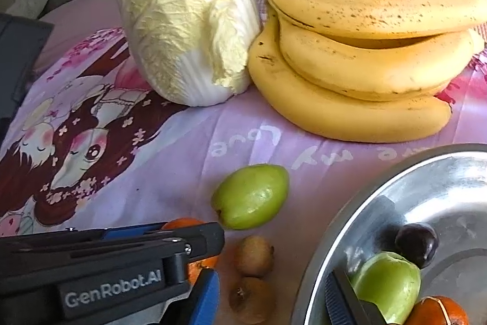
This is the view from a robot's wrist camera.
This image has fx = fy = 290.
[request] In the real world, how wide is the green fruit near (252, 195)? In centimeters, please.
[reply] 4.9
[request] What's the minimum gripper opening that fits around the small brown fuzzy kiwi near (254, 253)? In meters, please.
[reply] 0.022
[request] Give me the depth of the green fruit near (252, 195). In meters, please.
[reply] 0.167
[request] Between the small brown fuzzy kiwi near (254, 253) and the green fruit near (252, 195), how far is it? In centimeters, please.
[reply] 3.3
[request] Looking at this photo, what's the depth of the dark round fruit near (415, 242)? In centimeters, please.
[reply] 14.7
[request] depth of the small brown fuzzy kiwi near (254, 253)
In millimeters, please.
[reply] 161
